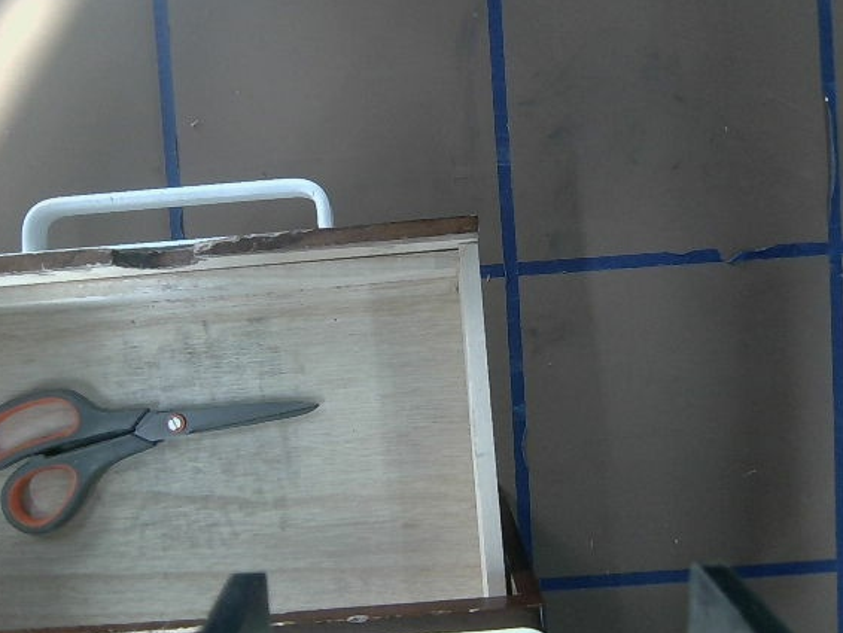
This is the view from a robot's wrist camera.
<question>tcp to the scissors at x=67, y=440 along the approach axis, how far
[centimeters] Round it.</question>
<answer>Still 22 cm.</answer>
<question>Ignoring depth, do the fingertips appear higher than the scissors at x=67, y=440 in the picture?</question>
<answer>Nope.</answer>
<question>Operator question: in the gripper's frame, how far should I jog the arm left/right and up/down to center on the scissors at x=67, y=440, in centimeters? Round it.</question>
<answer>Go 21 cm to the left and 3 cm down.</answer>
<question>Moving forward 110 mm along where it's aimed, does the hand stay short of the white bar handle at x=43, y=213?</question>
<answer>yep</answer>
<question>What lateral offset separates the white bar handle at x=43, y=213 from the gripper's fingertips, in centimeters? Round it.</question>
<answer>Estimate: 21 cm to the left.</answer>
